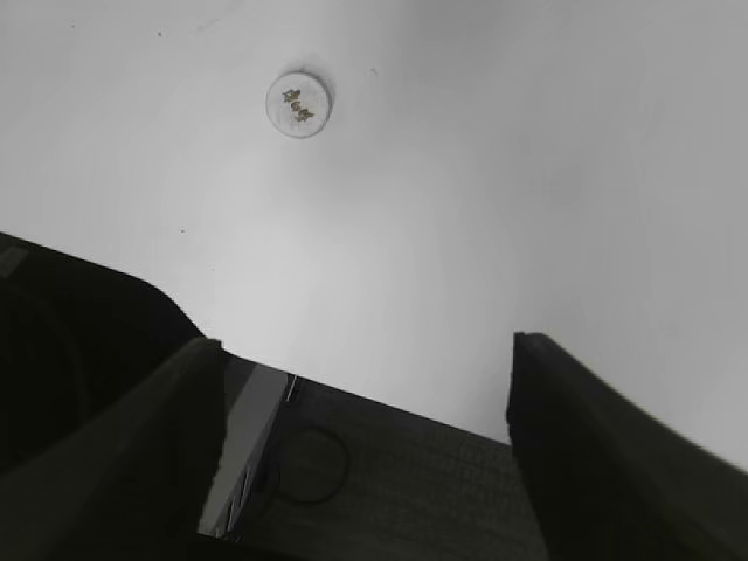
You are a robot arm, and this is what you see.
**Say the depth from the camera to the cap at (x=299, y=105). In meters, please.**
About 0.261 meters from the camera.

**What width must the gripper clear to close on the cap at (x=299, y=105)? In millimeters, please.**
It measures about 29 millimeters.

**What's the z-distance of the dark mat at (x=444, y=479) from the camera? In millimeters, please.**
Approximately 1190 millimeters.

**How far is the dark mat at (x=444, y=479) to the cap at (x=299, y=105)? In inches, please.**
42.6 inches

